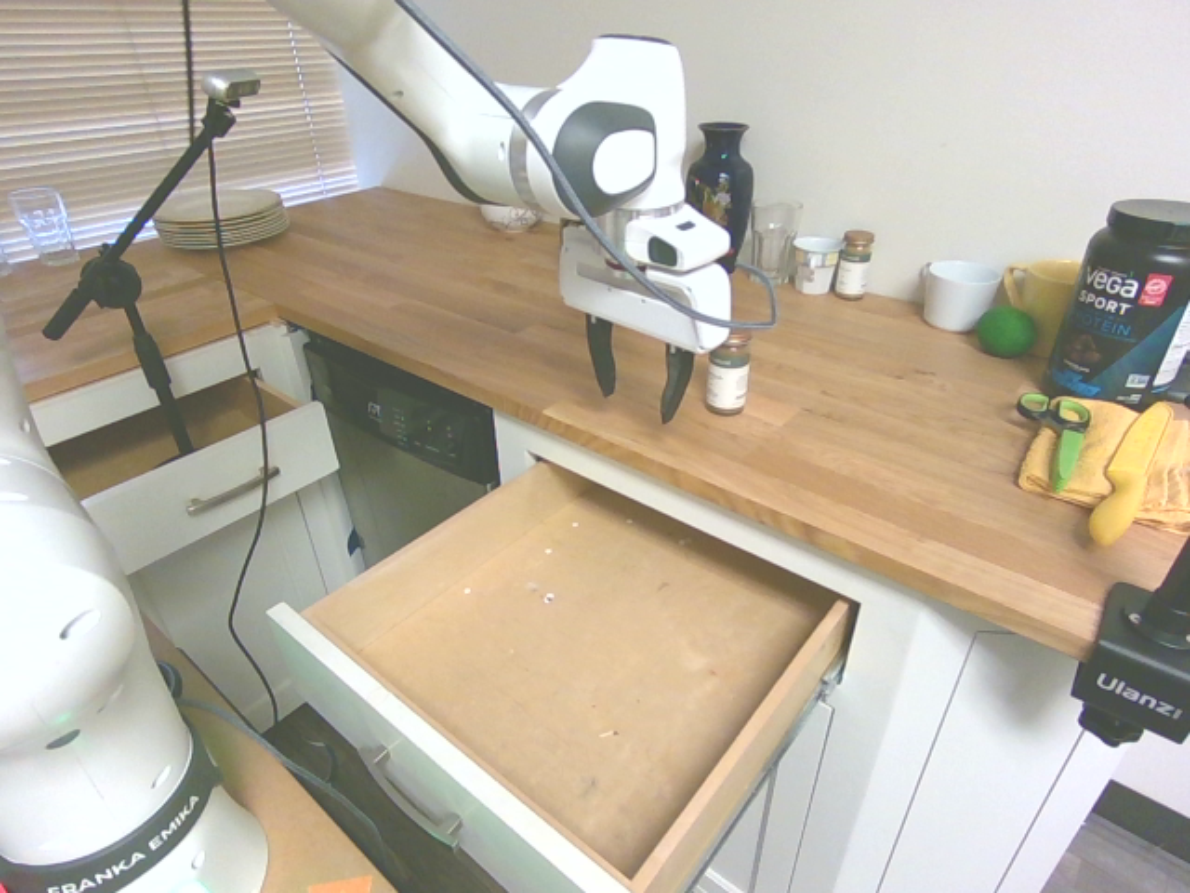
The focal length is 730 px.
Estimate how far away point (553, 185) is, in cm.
54.4
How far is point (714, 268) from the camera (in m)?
0.643
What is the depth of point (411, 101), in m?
0.545
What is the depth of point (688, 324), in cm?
66.0
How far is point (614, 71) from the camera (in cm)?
55.8
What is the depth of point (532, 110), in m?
0.546
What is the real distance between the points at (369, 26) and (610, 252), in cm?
29.3
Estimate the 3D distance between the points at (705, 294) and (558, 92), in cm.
20.1
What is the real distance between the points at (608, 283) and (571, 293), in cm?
5.9
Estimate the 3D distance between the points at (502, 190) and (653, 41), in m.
0.163
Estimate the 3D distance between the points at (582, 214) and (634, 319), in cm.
15.8
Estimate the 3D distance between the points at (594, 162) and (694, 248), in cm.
12.4
